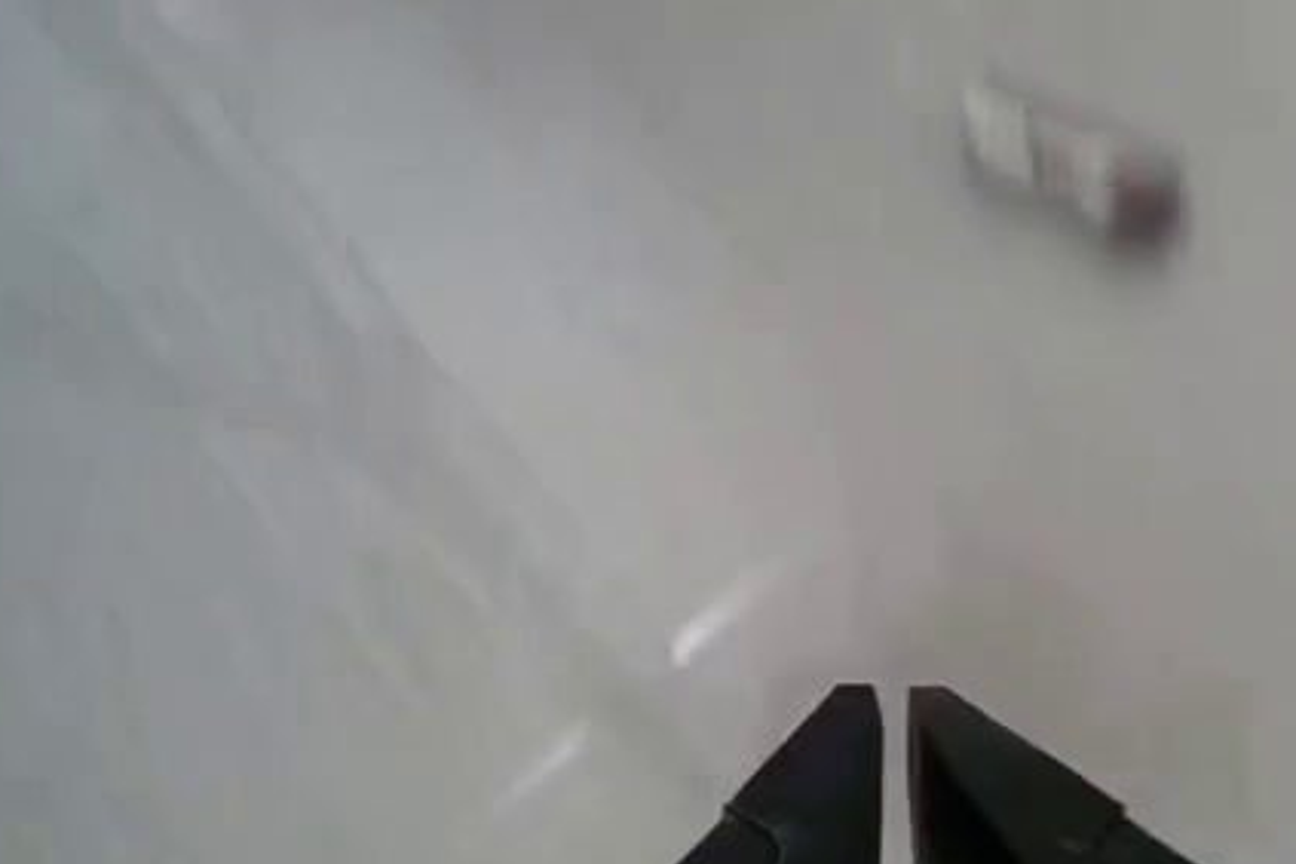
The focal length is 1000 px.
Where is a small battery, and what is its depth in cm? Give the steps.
Position in the image: (1049, 148)
Edges: (962, 105), (1181, 215)
Size in the image = √((1181 - 962)² + (215 - 105)²) = 245 px
Real size ≈ 5.3 cm
Distance from the camera = focal length · real size / size in the image = 1000 · 5.3 / 245 = 21.6 cm
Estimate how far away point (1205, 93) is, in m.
0.209
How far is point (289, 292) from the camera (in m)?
0.250
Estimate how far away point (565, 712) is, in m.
0.227
